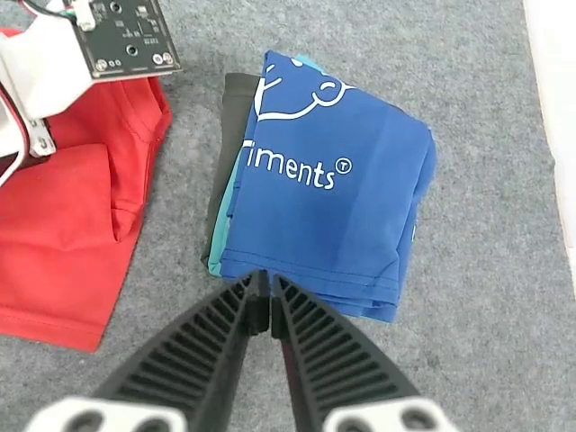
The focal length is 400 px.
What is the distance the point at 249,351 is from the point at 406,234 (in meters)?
0.147

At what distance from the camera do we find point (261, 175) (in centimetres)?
27.6

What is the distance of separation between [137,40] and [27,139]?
0.212ft

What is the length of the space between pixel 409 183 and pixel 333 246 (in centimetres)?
7.6

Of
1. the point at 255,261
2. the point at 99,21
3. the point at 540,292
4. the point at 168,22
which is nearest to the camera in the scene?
the point at 99,21

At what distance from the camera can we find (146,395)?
0.080m

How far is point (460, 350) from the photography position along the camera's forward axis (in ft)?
1.237

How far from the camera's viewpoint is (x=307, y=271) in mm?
288

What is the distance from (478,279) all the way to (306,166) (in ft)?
0.746

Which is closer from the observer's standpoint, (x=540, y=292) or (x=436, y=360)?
(x=436, y=360)

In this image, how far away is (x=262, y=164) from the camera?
0.276m

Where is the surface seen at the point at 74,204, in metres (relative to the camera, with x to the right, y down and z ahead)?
(-0.146, -0.008, 0.268)

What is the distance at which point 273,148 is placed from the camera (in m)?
0.279

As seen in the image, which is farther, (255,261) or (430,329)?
(430,329)

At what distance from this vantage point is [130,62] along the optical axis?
172mm

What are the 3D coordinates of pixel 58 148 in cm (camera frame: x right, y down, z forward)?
(-15.9, -4.5, 27.2)

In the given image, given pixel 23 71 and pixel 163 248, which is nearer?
pixel 23 71

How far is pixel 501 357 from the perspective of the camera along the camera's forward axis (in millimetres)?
392

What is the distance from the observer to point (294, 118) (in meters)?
0.286

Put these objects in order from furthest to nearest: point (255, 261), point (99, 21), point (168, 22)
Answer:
point (168, 22) > point (255, 261) > point (99, 21)

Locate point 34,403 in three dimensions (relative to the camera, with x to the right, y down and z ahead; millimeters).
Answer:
(-165, 118, 255)

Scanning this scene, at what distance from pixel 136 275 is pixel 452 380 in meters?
0.287

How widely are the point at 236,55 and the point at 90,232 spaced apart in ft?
0.615
